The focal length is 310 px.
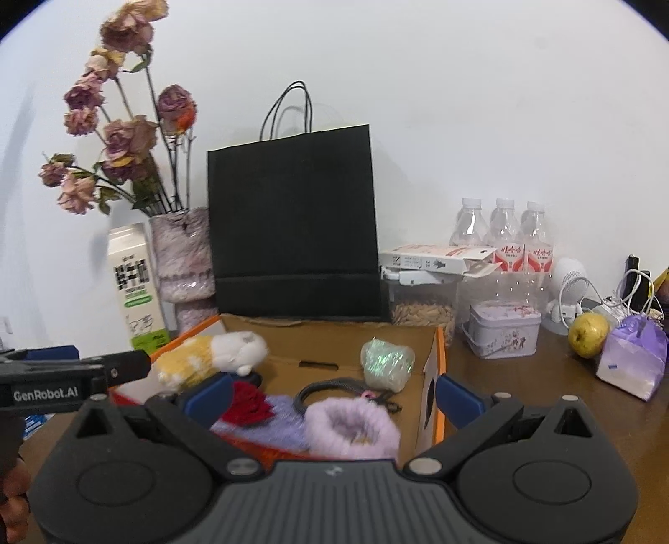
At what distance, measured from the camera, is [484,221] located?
18.54 inches

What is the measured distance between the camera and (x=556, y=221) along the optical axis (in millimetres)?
457

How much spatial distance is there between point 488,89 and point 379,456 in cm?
57.5

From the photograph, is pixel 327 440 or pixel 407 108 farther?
pixel 407 108

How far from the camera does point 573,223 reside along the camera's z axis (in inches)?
17.76

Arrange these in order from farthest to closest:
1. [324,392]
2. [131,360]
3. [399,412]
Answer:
1. [324,392]
2. [399,412]
3. [131,360]

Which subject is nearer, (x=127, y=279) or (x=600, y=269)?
(x=127, y=279)

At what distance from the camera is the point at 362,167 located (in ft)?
1.219

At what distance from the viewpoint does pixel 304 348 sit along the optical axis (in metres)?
0.437

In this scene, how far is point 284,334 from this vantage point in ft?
1.439

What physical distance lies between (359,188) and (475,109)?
0.932 feet

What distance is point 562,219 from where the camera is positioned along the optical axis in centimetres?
45.4

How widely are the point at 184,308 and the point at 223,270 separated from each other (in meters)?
0.107

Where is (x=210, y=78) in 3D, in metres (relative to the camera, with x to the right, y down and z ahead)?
(-0.247, -0.440, 0.458)

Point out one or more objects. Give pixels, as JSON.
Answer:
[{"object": "fluffy lilac ring", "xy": [351, 427]}]

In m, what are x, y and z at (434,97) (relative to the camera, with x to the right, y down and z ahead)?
(0.169, -0.348, 0.428)

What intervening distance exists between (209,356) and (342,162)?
29.4 cm

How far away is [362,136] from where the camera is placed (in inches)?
14.07
